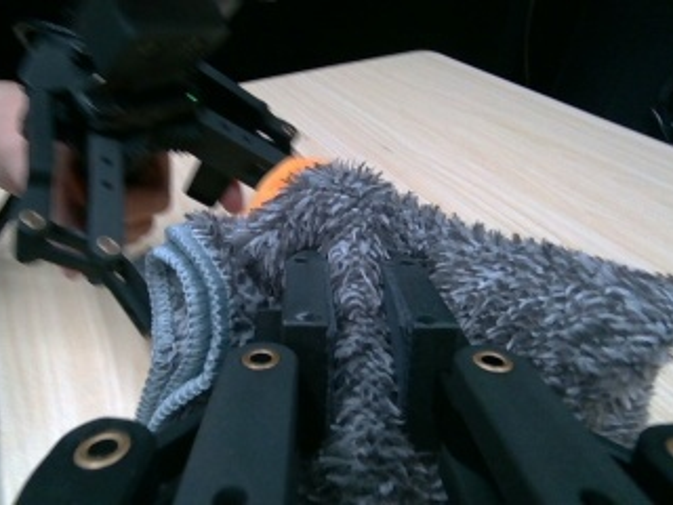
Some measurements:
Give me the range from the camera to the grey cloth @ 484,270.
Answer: It's roughly 10 centimeters from the lens.
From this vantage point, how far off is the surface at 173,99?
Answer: It's about 18 centimeters away.
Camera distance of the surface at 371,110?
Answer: Depth: 52 centimeters.
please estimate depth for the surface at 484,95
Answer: Roughly 57 centimeters from the viewpoint.
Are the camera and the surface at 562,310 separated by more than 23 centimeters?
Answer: no
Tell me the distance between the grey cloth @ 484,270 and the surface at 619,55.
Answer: ~167 centimeters
